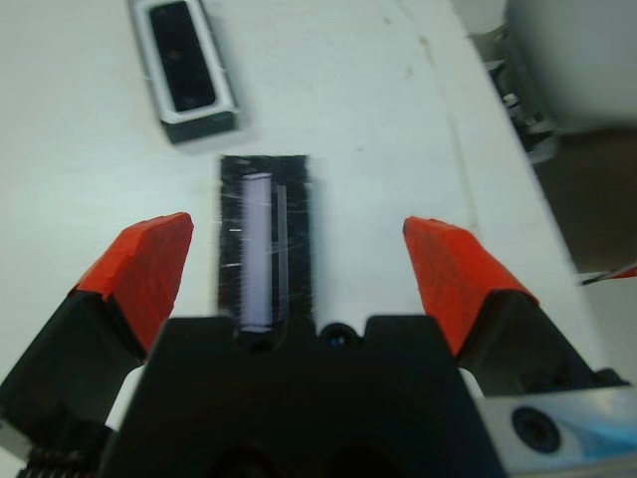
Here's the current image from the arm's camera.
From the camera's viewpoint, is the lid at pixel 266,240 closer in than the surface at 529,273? yep
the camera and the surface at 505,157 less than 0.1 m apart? nope
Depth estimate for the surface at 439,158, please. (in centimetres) 21.7 cm
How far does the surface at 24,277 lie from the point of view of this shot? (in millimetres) 178 mm
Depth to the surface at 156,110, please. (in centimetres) 19.5 cm
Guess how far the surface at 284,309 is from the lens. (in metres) 0.155 m
